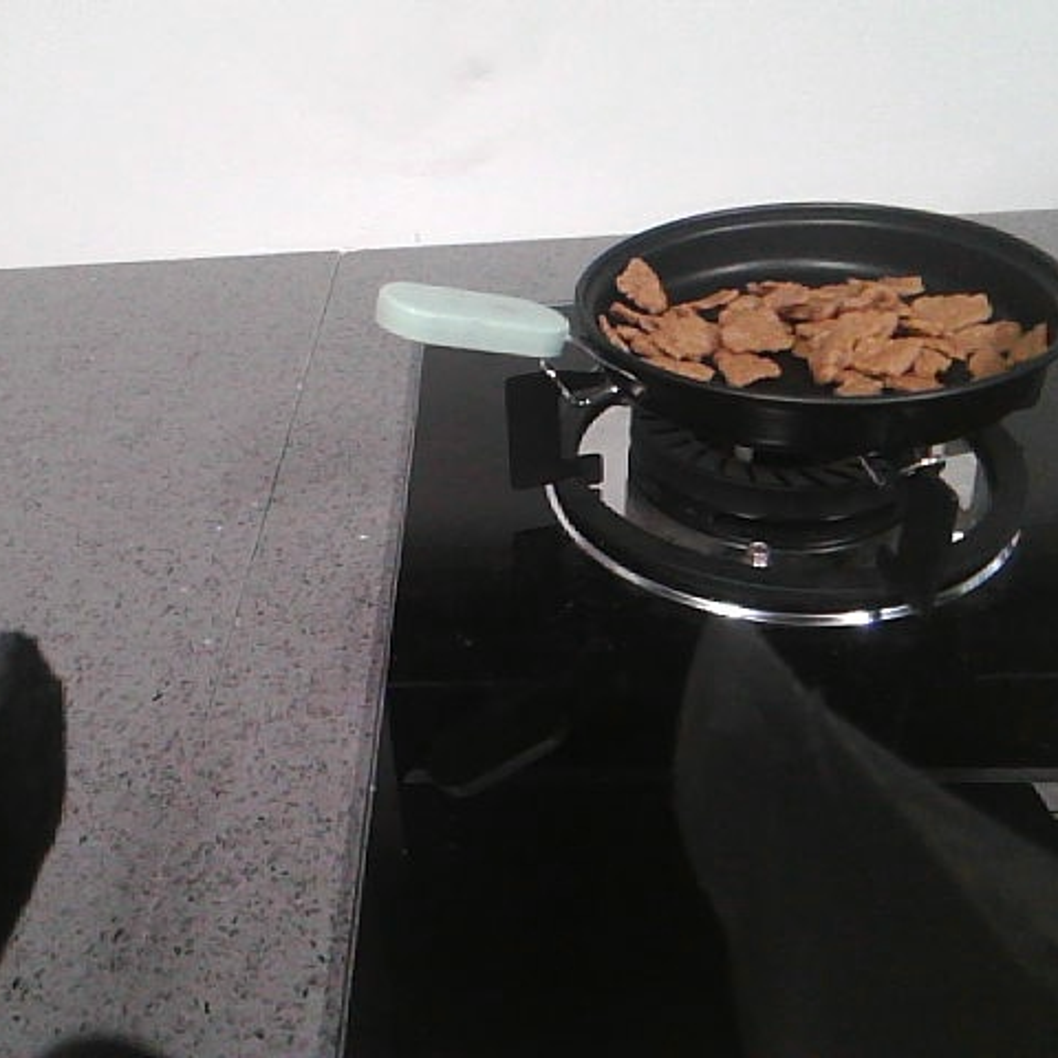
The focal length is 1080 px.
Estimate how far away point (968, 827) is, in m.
0.08
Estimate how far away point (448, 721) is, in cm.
34.8
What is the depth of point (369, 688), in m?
0.37
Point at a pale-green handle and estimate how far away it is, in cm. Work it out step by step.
Location: (457, 318)
Opposite edges: (375, 307), (568, 332)
Apparent size = sqrt((568 - 375)^2 + (332 - 307)^2) = 195 px
True size ≈ 6.3 cm
Distance from the camera = focal length * true size / apparent size = 1080 * 6.3 / 195 = 34.9 cm
